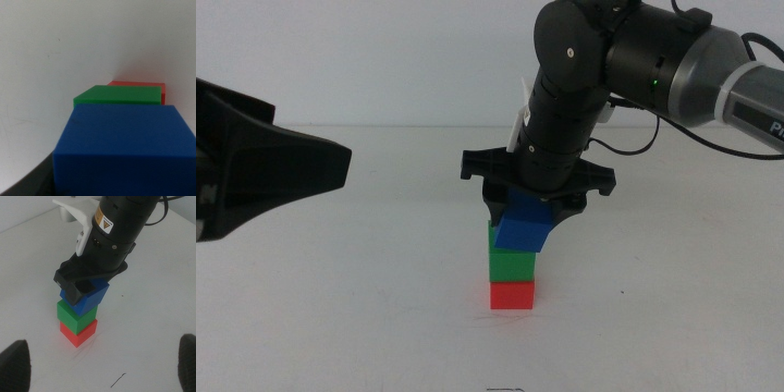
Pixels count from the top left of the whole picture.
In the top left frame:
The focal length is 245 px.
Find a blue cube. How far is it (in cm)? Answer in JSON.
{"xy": [130, 146], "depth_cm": 9.0}
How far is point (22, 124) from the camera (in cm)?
25.6
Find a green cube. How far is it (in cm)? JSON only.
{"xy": [119, 95], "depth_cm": 15.8}
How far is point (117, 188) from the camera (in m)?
0.09
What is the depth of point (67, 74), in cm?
24.0
